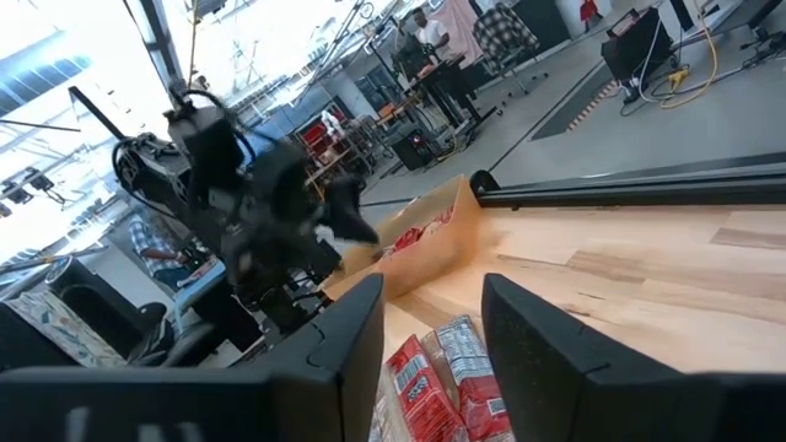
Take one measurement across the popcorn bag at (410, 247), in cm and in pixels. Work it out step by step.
Actual span ≈ 29.3 cm
Opposite edges: (327, 294), (480, 209)
Span in pixels = √((480 - 327)² + (294 - 209)²) = 175 px
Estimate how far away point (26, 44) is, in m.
3.223
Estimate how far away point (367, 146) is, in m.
5.182
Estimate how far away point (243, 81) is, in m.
4.734
